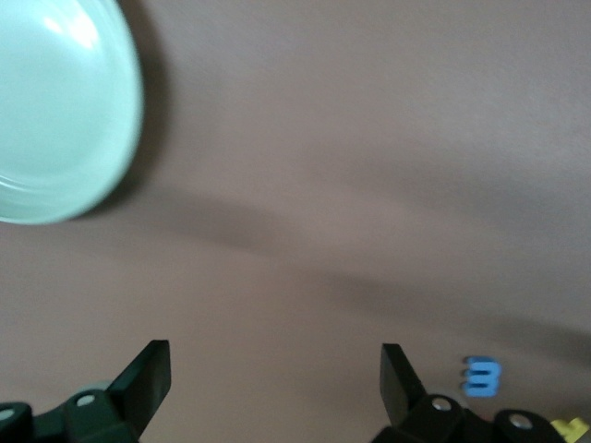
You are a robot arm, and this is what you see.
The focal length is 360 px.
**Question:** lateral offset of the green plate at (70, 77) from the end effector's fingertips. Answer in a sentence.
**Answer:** Lining my fingers up with the green plate at (70, 77) takes a sideways move of 5.7 inches to the left.

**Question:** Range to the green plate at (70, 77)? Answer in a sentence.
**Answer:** The camera sees the green plate at (70, 77) at a depth of 9.5 inches.

